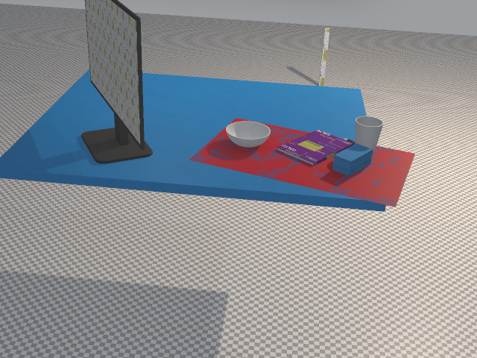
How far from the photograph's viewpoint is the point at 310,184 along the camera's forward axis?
1689mm

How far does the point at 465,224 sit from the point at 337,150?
1.293m

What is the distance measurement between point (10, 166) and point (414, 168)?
2.306 m

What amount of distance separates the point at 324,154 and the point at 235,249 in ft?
2.949

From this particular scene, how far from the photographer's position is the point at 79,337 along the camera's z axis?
6.921 ft

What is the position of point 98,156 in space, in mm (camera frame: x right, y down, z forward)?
(-402, -63, 1758)

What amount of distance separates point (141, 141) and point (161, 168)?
17.4 centimetres

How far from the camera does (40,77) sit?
4398mm

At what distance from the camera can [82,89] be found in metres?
2.262

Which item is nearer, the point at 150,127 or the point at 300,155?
the point at 300,155

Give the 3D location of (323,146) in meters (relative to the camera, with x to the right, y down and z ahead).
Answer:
(0.260, -0.100, 1.889)

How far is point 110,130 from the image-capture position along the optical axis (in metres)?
1.921

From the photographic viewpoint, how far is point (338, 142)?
1923 millimetres

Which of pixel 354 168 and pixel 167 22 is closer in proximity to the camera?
pixel 354 168

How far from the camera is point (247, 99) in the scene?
7.356ft

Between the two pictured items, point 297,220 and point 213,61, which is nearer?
point 297,220

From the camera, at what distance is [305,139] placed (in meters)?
1.927
